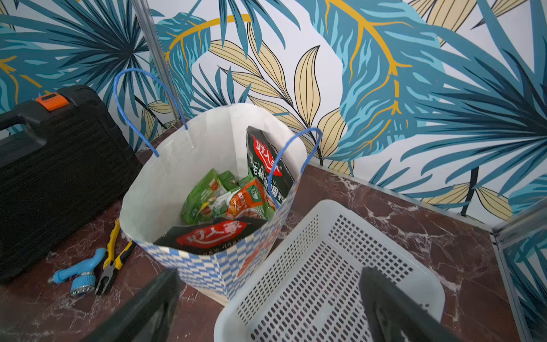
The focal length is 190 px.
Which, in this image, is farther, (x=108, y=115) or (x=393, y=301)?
(x=108, y=115)

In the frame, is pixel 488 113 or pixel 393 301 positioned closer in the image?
pixel 393 301

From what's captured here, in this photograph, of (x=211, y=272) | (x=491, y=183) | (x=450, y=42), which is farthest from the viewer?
(x=491, y=183)

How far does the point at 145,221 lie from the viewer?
0.291 meters

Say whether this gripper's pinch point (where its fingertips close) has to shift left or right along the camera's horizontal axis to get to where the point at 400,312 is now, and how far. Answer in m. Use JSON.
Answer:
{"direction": "right", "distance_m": 0.046}

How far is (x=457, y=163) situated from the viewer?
504 mm

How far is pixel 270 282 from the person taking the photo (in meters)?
0.388

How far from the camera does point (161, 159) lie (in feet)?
1.045

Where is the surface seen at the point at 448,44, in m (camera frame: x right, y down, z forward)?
(0.360, -0.229, 0.383)

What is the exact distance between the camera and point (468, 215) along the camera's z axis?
0.577 m

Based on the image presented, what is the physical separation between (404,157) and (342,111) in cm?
21.7

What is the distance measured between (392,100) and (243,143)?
39.0 cm

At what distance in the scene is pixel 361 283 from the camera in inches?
3.85

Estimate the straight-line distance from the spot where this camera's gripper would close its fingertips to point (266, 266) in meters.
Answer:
0.295

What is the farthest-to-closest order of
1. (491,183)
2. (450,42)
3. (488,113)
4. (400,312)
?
1. (491,183)
2. (488,113)
3. (450,42)
4. (400,312)

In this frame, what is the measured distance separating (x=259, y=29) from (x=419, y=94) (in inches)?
16.89

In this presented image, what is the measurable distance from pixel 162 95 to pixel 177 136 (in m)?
0.567

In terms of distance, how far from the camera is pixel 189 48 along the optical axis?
2.135 feet

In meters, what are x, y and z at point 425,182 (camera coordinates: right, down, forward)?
(0.470, 0.041, 0.576)

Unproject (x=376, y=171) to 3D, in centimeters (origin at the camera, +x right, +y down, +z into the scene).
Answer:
(35.0, 1.0, 62.5)

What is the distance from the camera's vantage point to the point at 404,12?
1.256 feet

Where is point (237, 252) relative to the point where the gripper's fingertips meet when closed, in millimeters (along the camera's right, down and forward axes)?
(-38, 45, 139)

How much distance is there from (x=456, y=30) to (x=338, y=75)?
0.738ft

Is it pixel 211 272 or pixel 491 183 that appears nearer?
pixel 211 272

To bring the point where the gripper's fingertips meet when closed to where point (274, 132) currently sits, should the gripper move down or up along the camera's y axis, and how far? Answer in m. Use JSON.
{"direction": "up", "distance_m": 0.121}

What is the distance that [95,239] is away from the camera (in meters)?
0.495

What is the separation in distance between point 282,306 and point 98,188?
21.06 inches
